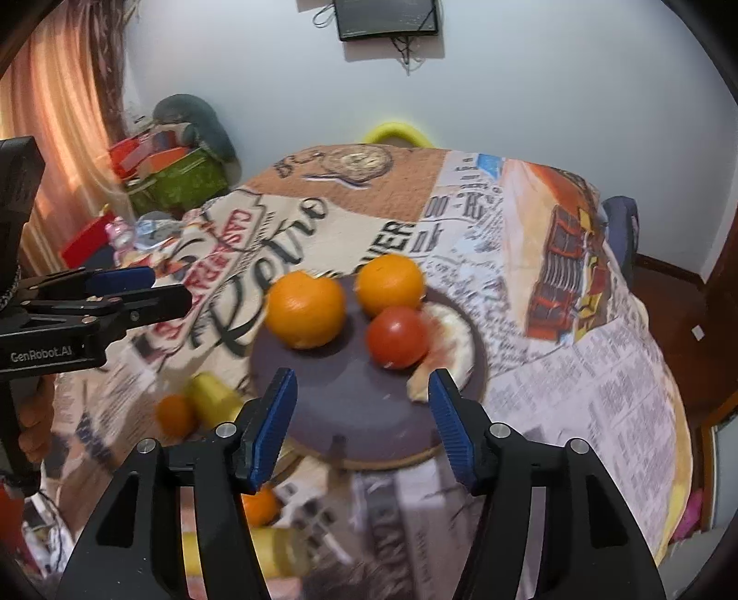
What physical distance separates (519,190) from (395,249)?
22.5cm

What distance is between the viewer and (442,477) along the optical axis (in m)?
0.162

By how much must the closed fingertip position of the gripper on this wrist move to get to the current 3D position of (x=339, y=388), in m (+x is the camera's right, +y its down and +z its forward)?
(-0.017, 0.028, 0.087)

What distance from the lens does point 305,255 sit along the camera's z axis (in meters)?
0.354

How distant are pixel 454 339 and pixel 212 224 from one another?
0.384 m

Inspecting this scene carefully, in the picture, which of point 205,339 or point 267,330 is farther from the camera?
point 205,339

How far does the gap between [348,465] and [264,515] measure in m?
0.066

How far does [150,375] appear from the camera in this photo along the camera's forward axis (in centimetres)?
24.1

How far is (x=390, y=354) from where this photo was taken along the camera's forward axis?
0.206m

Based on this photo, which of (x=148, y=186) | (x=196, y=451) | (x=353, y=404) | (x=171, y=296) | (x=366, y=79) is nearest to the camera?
(x=196, y=451)

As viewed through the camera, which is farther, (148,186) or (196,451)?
(148,186)

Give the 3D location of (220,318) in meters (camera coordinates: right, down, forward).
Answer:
(-0.151, 0.013, 0.283)

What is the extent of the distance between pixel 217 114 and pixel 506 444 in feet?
5.712

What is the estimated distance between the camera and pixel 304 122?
1.137 metres

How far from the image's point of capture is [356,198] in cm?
42.4

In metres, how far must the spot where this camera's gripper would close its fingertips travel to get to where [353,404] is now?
0.085

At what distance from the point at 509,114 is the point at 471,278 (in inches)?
41.78

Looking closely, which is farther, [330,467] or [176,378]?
[176,378]

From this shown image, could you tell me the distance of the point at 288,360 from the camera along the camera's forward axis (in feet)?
0.753

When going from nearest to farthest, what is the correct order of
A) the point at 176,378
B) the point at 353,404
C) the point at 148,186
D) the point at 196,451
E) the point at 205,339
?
1. the point at 196,451
2. the point at 353,404
3. the point at 176,378
4. the point at 205,339
5. the point at 148,186

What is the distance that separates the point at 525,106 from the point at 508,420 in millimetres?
1220

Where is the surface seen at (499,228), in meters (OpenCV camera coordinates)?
(0.177, -0.098, 0.324)

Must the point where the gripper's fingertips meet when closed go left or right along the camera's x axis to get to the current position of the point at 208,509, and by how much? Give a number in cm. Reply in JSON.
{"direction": "left", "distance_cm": 3.5}

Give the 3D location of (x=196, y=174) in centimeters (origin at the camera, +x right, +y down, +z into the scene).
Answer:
(-87.4, -70.2, 122.2)

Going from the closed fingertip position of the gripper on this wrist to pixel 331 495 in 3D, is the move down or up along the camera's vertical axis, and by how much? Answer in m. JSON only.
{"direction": "down", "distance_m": 0.089}

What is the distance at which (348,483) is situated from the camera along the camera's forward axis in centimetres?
16.4

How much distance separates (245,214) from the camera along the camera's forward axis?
426mm
